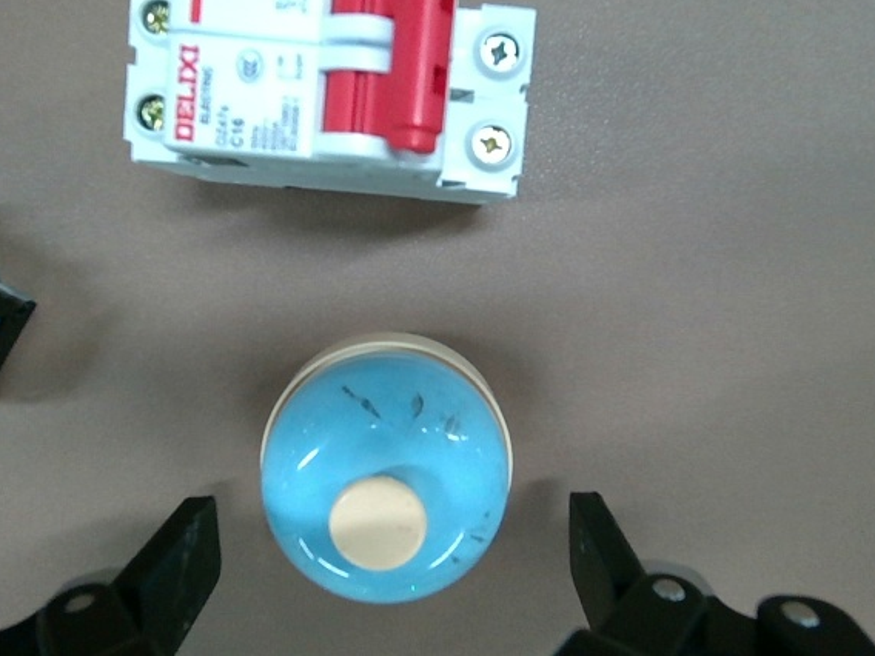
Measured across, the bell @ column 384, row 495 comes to 6 cm.
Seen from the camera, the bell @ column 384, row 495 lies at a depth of 12 cm.
